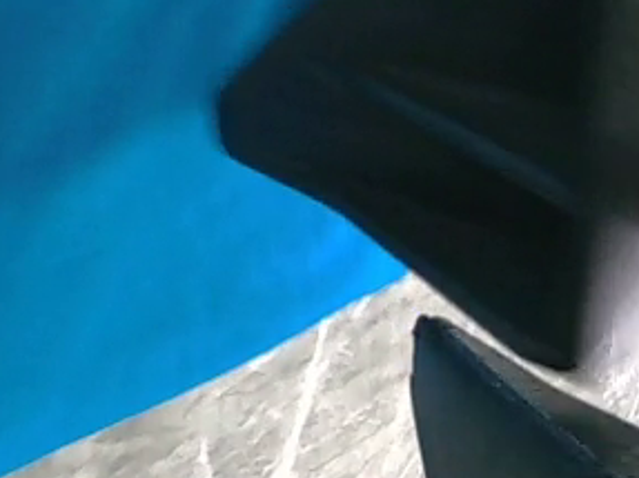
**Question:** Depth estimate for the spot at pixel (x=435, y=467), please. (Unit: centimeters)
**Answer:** ~13.6 cm

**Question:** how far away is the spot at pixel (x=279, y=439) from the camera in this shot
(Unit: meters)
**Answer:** ~0.295 m

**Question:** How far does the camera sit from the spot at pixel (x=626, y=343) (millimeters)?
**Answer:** ~422 mm

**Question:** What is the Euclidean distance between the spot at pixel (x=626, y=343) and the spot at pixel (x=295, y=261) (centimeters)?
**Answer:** ~23.0 cm

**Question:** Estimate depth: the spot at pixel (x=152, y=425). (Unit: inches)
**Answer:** ~10.1 in

